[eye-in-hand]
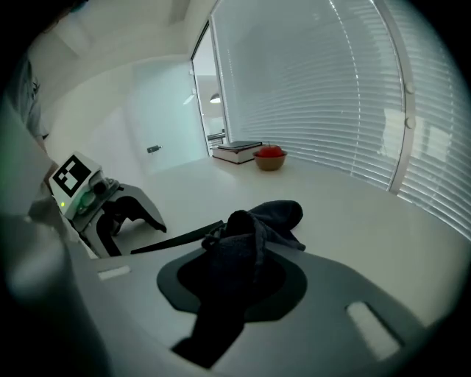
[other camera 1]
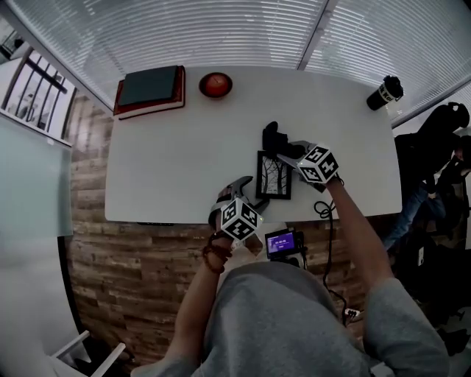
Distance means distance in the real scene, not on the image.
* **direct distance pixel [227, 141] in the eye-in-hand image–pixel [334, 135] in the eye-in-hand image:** 87.7 centimeters
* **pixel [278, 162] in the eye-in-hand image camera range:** 33.0 centimeters
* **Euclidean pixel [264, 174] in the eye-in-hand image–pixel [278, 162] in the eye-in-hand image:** 5.7 centimeters
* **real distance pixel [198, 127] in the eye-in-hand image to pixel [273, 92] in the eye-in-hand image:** 149.3 centimeters
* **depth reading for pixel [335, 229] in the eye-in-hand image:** 13.4 centimeters
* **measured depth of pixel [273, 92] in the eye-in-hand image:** 45.1 centimeters
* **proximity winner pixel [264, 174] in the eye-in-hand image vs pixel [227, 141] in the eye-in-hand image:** Pixel [264, 174] in the eye-in-hand image
